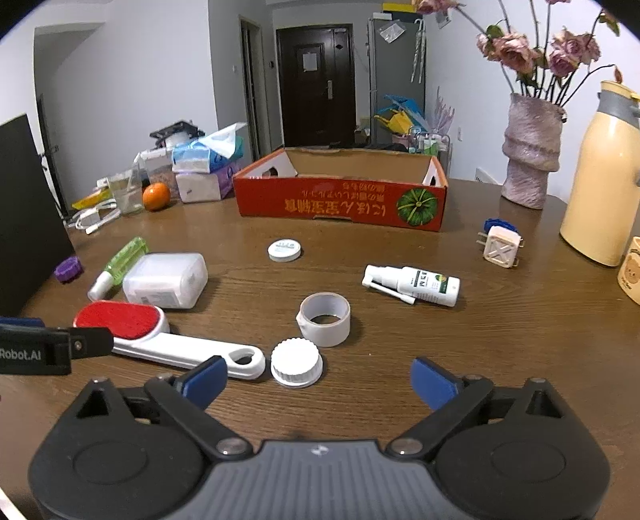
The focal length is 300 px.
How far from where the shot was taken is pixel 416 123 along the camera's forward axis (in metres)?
2.140

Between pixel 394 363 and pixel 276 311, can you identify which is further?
pixel 276 311

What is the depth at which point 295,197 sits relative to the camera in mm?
425

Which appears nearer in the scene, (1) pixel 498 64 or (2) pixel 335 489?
(2) pixel 335 489

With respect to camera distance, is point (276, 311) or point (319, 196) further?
point (319, 196)

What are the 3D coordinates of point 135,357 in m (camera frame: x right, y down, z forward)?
(-0.177, 0.065, 0.238)

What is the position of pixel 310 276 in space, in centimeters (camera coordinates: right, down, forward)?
(-1.2, -1.4, 32.9)

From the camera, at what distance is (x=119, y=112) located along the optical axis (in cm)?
220.2

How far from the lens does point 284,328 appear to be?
0.266 m

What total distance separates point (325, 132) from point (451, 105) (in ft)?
9.823

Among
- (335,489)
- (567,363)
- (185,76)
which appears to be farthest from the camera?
(185,76)

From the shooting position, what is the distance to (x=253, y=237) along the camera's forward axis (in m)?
0.410

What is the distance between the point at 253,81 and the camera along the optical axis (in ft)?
10.293

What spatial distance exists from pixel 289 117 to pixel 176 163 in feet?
14.294

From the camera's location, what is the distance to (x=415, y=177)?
561mm

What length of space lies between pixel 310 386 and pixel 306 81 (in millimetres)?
4768

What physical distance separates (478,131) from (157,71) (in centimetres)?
280.8

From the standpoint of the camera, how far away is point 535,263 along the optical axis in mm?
335

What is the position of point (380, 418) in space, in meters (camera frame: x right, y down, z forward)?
(0.041, 0.090, 0.191)

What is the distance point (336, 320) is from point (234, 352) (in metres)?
0.096

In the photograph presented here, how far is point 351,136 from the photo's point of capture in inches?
166.02

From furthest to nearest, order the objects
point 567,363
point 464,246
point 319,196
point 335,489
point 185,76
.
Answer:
1. point 185,76
2. point 319,196
3. point 464,246
4. point 567,363
5. point 335,489

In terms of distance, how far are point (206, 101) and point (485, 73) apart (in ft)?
7.586
